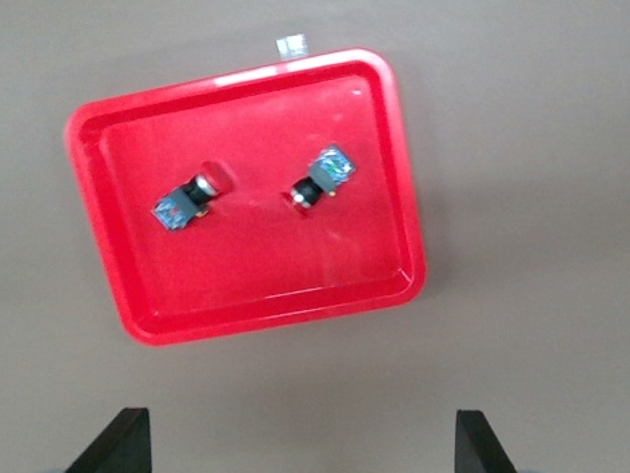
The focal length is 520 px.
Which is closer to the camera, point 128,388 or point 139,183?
point 139,183

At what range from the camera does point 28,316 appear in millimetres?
610

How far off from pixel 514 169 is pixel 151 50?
39.5cm

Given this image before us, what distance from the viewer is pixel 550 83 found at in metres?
0.511

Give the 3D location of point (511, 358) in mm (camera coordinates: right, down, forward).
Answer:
(227, 140, 587)

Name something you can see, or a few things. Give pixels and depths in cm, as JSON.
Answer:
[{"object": "red tray", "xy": [267, 266], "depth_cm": 57.6}]

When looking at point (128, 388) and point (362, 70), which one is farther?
point (128, 388)

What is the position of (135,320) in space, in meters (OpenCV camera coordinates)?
(-0.195, 0.091, 0.574)

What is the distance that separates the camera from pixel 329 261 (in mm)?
571

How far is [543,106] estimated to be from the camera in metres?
0.517

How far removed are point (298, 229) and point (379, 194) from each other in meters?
0.095

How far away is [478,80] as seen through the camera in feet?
1.690

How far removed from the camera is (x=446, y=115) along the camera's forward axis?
0.526 meters

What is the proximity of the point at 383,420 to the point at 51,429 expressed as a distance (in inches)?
15.91

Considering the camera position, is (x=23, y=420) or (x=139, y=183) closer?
(x=139, y=183)

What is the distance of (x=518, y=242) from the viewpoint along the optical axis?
0.553m

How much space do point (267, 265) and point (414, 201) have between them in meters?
0.176

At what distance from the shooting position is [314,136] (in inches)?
21.19
